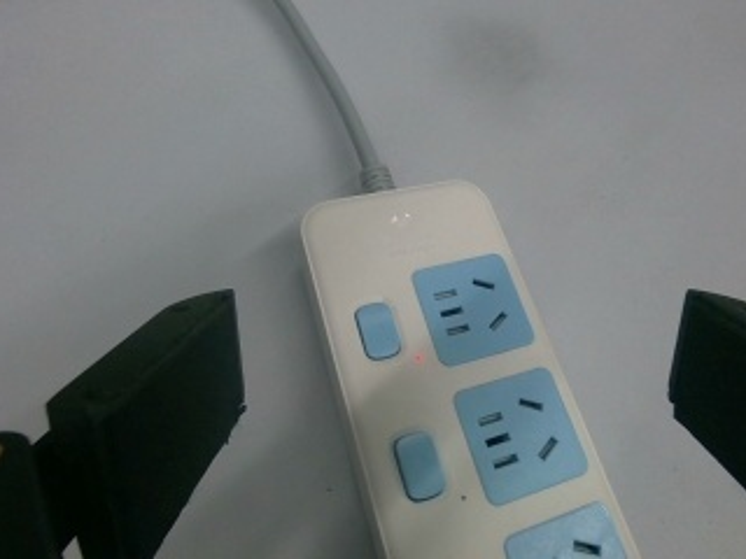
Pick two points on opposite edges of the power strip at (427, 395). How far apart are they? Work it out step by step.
True size ≈ 6.9 cm
Endpoints: (346, 419), (552, 359)
Apparent size = √((552 - 346)² + (419 - 359)²) = 215 px
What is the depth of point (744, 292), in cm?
22.5
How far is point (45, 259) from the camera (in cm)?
17.8
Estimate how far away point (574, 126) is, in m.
0.248
